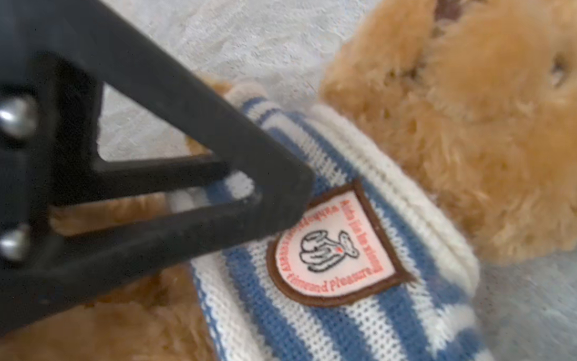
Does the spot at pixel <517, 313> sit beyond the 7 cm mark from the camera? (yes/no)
Yes
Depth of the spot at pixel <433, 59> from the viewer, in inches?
~4.9 in
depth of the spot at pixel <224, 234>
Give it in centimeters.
~8.5 cm
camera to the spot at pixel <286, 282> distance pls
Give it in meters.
~0.103 m
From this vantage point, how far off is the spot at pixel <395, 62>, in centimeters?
~13.1 cm
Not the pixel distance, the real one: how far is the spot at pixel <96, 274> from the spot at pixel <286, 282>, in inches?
~2.1 in
